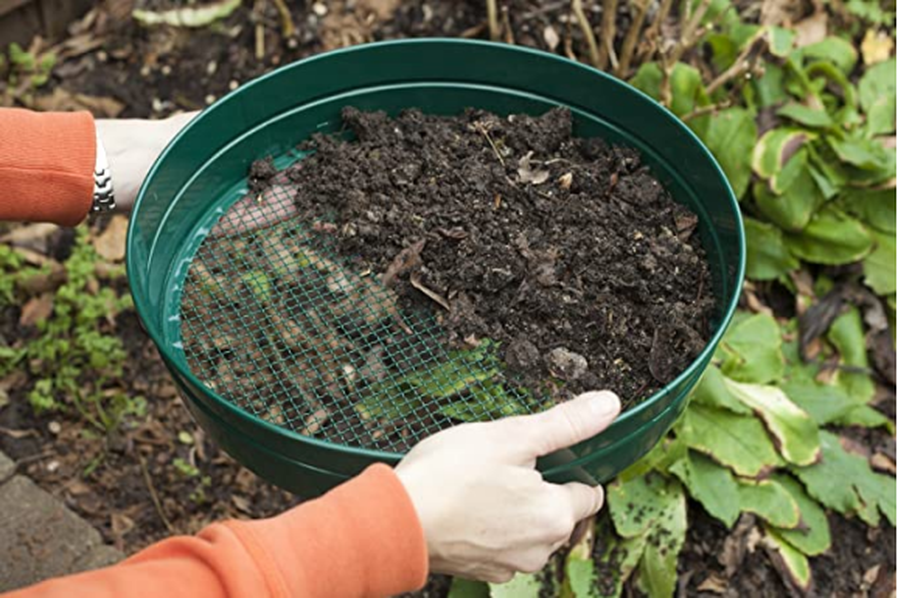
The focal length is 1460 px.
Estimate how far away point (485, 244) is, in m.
0.885
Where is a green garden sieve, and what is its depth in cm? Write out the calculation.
Position in the image: (337, 314)
Edges: (142, 319), (729, 188)
Span in the image = √((729 − 142)² + (319 − 188)²) = 601 px
Real span ≈ 36.0 cm
Depth = focal length × real span ÷ span in the image = 1460 × 36.0 ÷ 601 = 87.5 cm
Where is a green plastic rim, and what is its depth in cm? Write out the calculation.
Position in the image: (396, 81)
Edges: (135, 207), (737, 202)
Span in the image = √((737 − 135)² + (207 − 202)²) = 602 px
Real span ≈ 36.9 cm
Depth = focal length × real span ÷ span in the image = 1460 × 36.9 ÷ 602 = 89.5 cm
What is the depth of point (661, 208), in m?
0.919
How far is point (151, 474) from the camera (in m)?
1.199
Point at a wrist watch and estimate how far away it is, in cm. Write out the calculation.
Position in the image: (101, 182)
Edges: (98, 134), (103, 212)
Span in the image = √((103 − 98)² + (212 − 134)²) = 78 px
Real span ≈ 4.9 cm
Depth = focal length × real span ÷ span in the image = 1460 × 4.9 ÷ 78 = 91.7 cm
